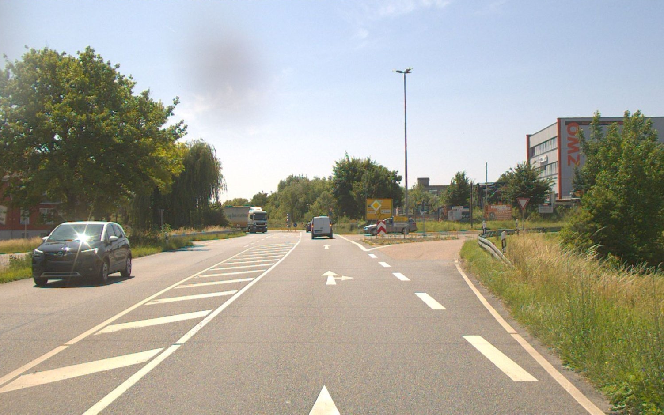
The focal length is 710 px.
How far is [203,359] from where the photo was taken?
8031mm

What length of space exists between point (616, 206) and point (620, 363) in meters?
38.4

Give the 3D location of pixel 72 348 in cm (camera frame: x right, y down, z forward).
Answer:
(-318, 165, 881)

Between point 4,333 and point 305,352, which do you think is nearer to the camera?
point 305,352

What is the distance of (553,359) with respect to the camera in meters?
7.98

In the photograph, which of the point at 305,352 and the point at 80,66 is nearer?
the point at 305,352

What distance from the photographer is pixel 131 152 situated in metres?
43.5

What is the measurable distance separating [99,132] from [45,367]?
117 feet

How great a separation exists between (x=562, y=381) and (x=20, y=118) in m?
41.1

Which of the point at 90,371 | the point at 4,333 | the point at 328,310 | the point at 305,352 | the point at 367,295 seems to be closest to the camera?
the point at 90,371

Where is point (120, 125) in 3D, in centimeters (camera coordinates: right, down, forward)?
(-1443, -536, 4934)

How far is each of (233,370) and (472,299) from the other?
737cm

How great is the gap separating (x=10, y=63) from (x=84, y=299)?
34.8 m

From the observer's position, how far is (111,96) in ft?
147

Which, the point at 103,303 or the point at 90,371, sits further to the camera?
the point at 103,303

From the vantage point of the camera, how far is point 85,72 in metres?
43.7

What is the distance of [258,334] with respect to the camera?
985 centimetres

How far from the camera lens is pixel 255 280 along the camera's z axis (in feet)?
61.6

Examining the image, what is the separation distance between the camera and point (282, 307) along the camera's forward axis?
12.8m

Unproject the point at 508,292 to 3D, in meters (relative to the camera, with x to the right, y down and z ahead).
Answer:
(3.25, 1.50, 13.03)

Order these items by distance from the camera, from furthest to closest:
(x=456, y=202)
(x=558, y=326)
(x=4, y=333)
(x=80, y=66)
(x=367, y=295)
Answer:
(x=456, y=202), (x=80, y=66), (x=367, y=295), (x=4, y=333), (x=558, y=326)

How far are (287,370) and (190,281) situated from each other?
1179 cm

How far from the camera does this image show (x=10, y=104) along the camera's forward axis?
47413mm
